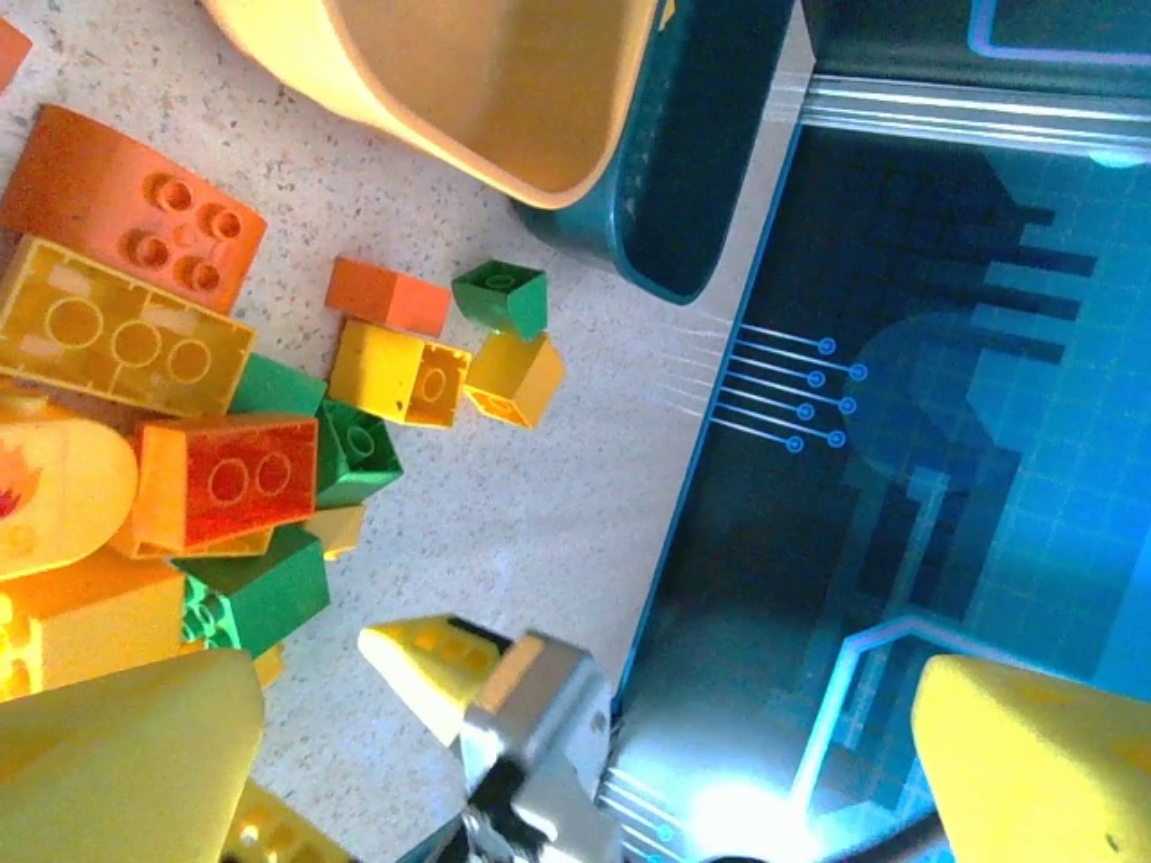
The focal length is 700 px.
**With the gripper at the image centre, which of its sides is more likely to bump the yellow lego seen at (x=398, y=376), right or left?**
left

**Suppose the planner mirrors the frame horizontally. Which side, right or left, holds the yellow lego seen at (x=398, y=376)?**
right

